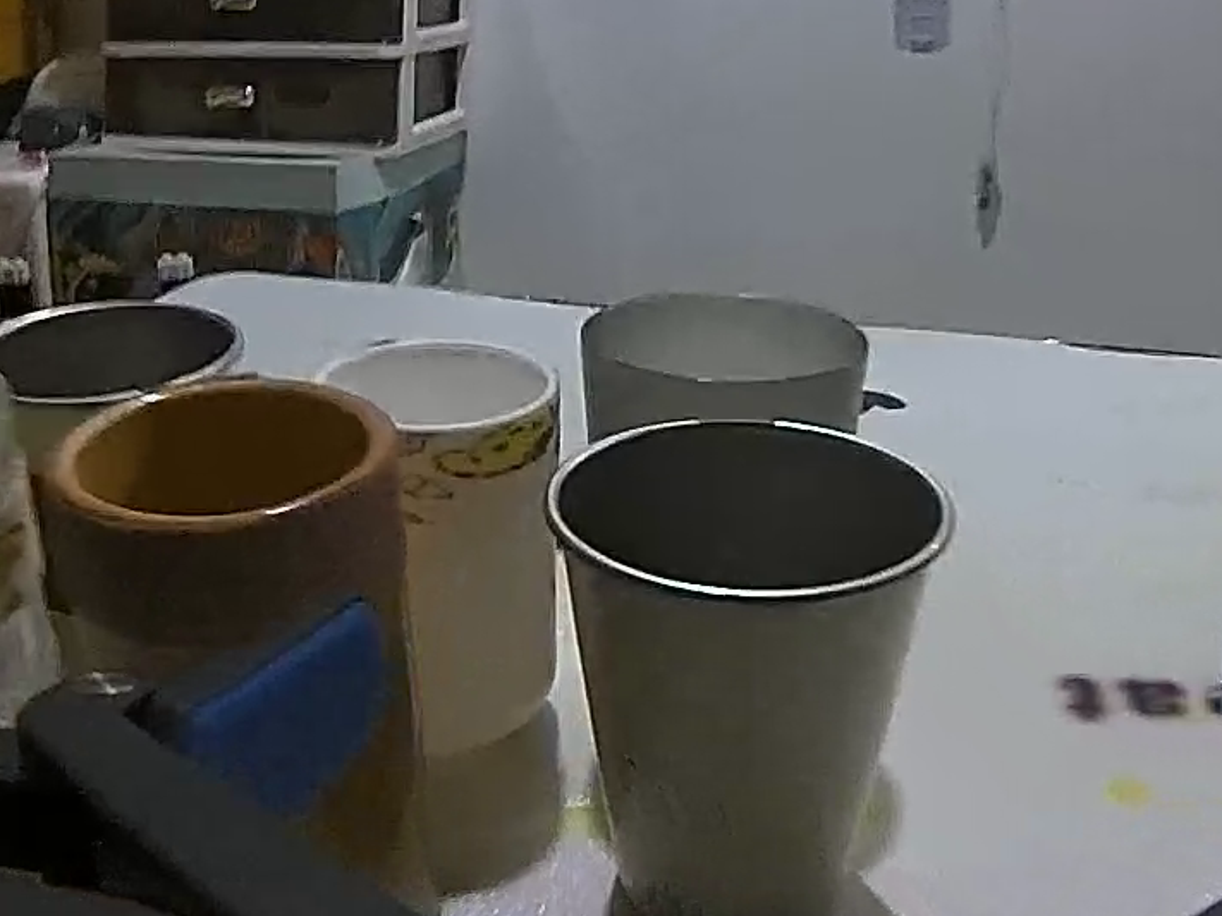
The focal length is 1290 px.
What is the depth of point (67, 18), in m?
1.279
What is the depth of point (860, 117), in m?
1.247
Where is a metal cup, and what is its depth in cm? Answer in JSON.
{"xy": [750, 686], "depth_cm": 23.0}
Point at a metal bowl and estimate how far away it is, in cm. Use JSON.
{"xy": [105, 360], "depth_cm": 32.2}
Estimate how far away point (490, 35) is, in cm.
125.7
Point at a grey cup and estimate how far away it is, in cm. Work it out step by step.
Location: (724, 368)
Edges: (579, 370), (868, 356)
Apparent size = sqrt((868 - 579)^2 + (370 - 356)^2) = 289 px
Real size: about 7.3 cm
Depth = focal length * real size / apparent size = 1290 * 7.3 / 289 = 32.6 cm
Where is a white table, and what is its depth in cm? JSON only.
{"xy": [1154, 566], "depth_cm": 44.5}
